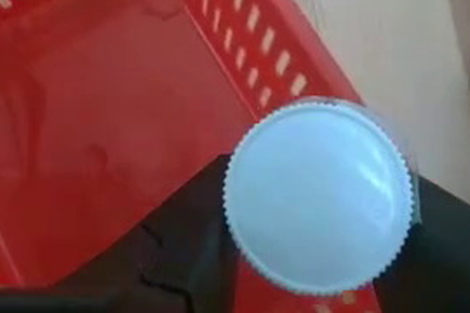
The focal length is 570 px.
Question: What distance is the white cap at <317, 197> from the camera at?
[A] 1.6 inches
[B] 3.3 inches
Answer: B

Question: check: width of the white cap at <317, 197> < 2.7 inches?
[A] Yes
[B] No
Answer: A

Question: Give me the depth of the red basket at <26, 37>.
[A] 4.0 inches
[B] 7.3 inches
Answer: B

